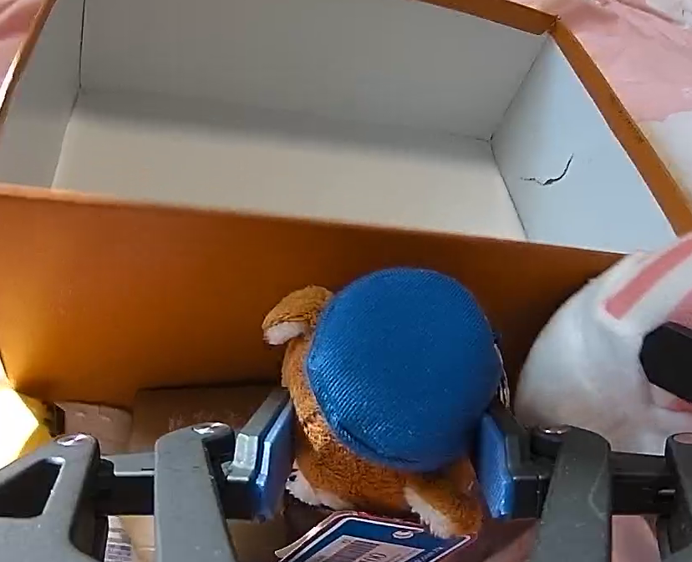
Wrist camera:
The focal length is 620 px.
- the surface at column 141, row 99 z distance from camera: 0.366 m
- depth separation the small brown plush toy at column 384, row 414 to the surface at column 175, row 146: 0.225 m
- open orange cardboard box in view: yes
